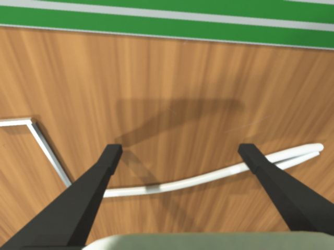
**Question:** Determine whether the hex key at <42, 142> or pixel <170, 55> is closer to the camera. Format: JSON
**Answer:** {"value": "pixel <170, 55>"}

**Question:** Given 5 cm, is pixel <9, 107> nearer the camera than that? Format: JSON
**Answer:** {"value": false}

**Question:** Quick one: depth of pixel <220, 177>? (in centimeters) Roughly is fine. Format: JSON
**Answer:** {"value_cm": 10}

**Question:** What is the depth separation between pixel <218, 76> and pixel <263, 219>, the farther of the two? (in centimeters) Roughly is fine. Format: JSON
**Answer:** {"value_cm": 7}

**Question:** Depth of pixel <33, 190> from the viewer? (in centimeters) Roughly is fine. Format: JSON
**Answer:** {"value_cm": 12}

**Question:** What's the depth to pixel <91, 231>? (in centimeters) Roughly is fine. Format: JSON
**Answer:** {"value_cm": 15}

